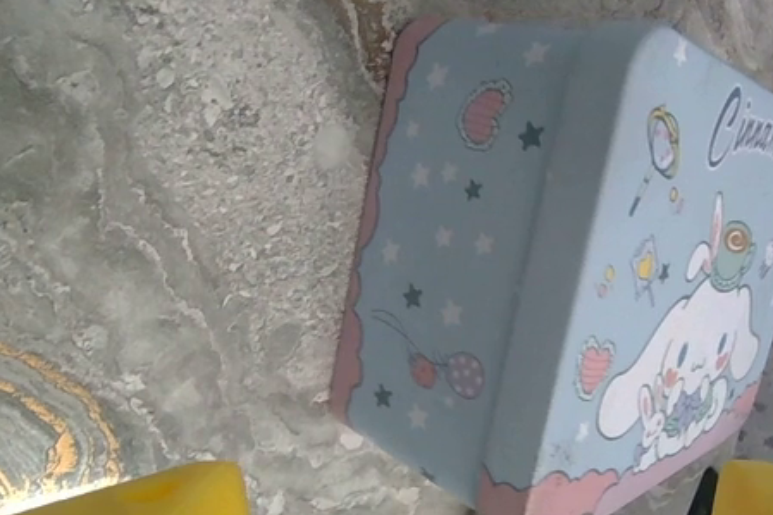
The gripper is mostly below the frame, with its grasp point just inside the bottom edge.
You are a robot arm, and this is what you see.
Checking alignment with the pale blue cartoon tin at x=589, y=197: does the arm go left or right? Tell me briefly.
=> Should be right.
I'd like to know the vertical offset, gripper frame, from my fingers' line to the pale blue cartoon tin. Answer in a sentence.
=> That's 1.9 centimeters up, gripper frame.
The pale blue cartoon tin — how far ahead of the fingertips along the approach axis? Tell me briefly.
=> 6.7 centimeters forward.
